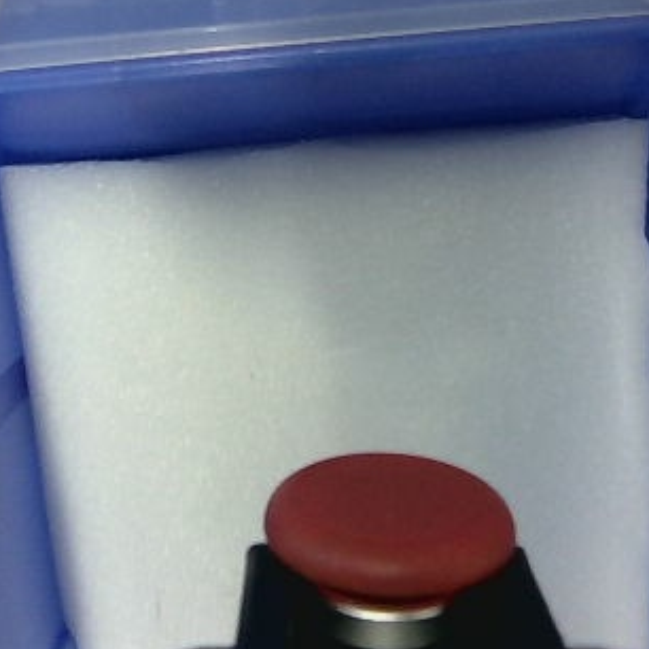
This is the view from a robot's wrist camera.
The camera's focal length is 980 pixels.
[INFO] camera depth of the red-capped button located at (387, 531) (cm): 14.2
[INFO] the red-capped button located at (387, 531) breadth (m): 0.036
